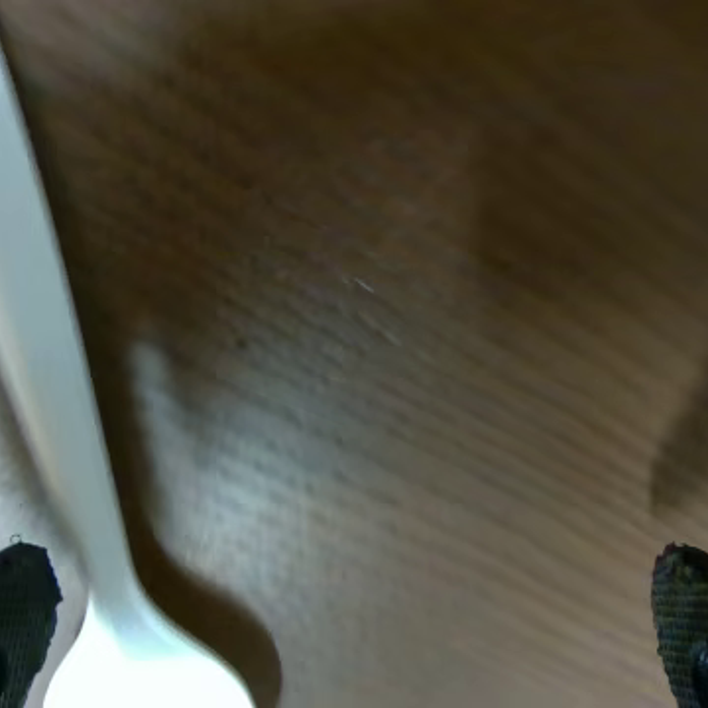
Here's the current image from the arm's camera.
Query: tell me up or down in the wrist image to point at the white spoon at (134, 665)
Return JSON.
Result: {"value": "down"}
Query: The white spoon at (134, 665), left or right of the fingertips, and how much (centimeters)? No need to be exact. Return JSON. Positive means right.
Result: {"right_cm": -4}
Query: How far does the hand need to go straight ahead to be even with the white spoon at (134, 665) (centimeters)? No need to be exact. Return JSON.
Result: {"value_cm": 1}
